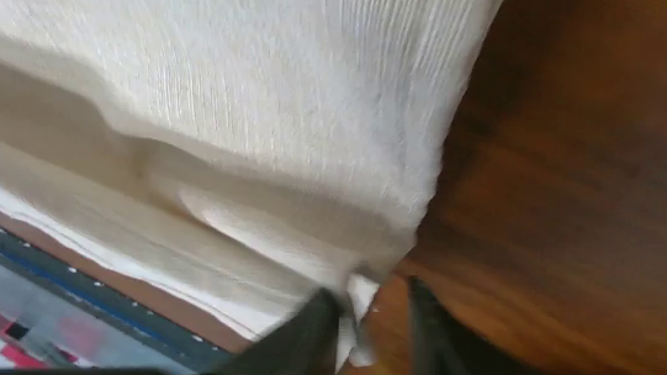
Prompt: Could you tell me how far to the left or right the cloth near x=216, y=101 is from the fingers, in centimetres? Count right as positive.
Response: -4.2

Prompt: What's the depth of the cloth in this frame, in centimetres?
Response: 12.8

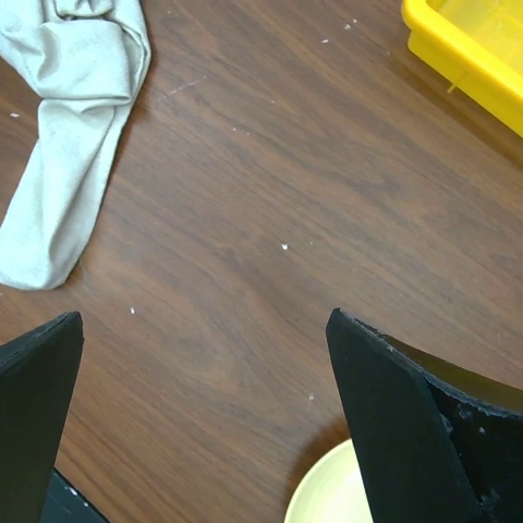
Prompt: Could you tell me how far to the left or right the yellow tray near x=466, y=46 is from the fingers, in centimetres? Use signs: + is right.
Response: 16.0

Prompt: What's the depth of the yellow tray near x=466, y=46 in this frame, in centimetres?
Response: 26.0

